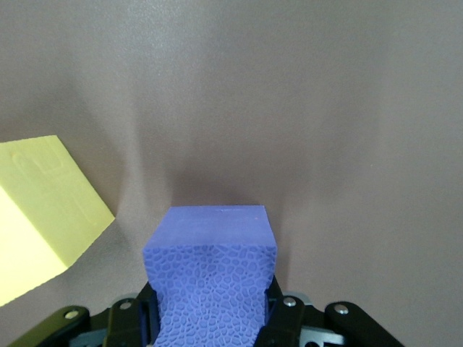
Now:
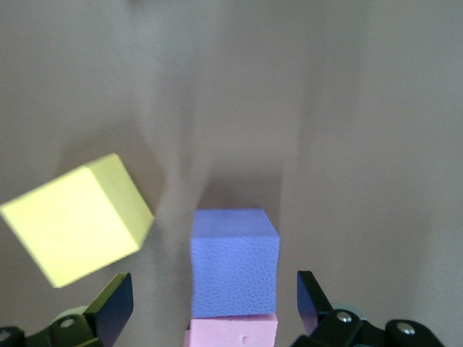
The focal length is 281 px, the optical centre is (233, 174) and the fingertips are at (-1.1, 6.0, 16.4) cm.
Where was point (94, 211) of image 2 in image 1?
out of view
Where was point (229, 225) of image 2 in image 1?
[207, 227]
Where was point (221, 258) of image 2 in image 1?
[189, 276]
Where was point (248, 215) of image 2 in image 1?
[240, 213]
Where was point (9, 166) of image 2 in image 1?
out of view
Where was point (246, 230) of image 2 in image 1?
[229, 234]
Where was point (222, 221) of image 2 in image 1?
[200, 221]
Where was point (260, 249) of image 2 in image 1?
[244, 262]
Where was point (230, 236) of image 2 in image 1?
[202, 242]
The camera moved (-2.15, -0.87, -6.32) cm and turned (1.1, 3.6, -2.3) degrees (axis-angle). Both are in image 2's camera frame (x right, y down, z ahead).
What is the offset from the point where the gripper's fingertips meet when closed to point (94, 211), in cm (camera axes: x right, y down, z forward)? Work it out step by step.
Match in image 1: out of view, so can't triangulate
Estimated depth ≈ 17.3 cm
Right of the camera = (x - centre x) · depth / focal length = (94 - 233) · 17.3 / 281 = -8.6 cm
Down from the camera = (y - centre y) · depth / focal length = (211 - 174) · 17.3 / 281 = 2.3 cm
Offset = (right, down, depth) - fingertips = (-8.6, 2.3, 17.3) - (-1.1, 6.0, 16.4) = (-7.5, -3.7, 0.9) cm
Between the fingers? no
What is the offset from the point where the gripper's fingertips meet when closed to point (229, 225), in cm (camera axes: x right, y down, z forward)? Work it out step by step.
Match in image 1: (207, 227)
Lens distortion: small
With the camera's turn undone = (207, 227) rotated by (-1.1, -3.6, 2.3) degrees = (187, 232)
Parallax in x = 187 - 229 = -42 px
Pixels from centre = 187 - 233 = -46 px
Depth = (focal length · move right - pixels from centre · move ahead) / parallax = (281 · (-2.15) - (-46) · (-6.32)) / (-42) = (-604.15 - 290.72) / (-42) = -894.87 / (-42) = 21.3 cm
Right of the camera = (x - centre x) · depth / focal length = (229 - 233) · 21.3 / 281 = -0.3 cm
Down from the camera = (y - centre y) · depth / focal length = (225 - 174) · 21.3 / 281 = 3.9 cm
Offset = (right, down, depth) - fingertips = (-0.3, 3.9, 21.3) - (-1.1, 6.0, 16.4) = (0.8, -2.1, 4.9) cm
Between the fingers? no
